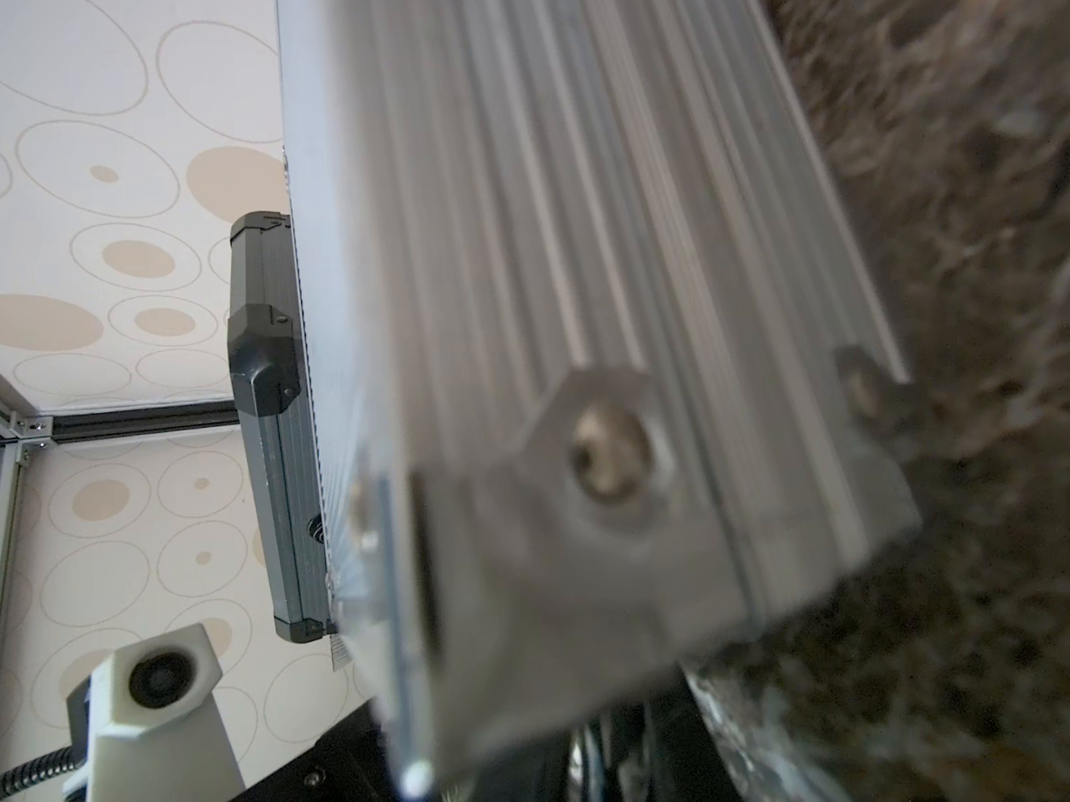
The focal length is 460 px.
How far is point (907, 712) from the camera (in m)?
0.07
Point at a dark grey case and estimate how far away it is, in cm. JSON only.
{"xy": [267, 357], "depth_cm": 28.1}
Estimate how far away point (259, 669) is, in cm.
67.1
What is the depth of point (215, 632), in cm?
66.7
